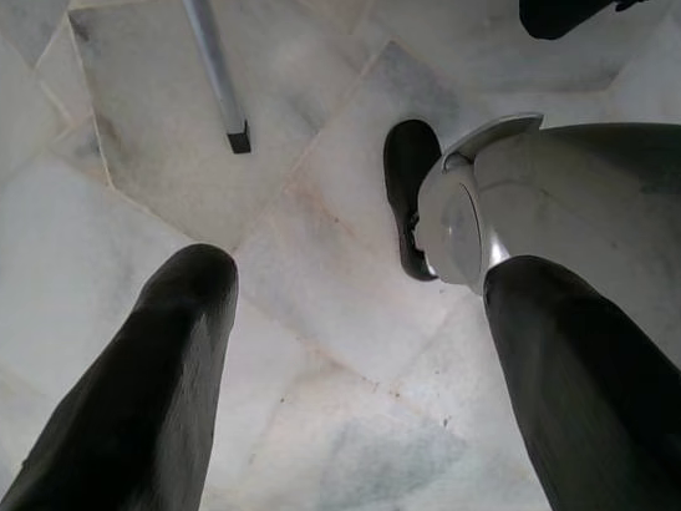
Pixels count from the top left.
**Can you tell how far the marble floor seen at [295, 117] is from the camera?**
596 mm

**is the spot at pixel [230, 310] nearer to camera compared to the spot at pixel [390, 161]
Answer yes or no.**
yes

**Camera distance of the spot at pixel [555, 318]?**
78 mm

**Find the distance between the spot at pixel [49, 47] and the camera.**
573 mm

